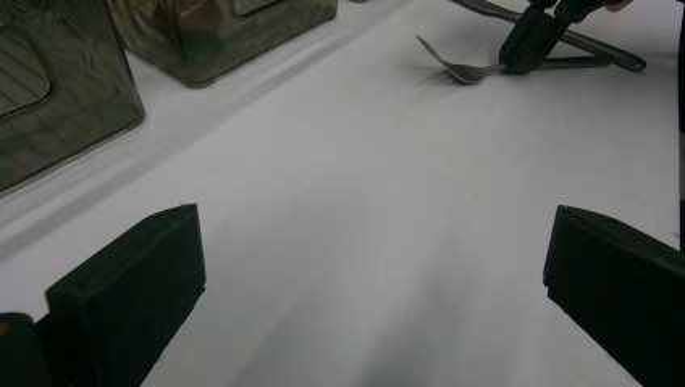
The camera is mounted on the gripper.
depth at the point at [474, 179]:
18.7 cm.
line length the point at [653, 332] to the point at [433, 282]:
8.8 cm.
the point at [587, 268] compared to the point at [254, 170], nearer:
The point at [587, 268].
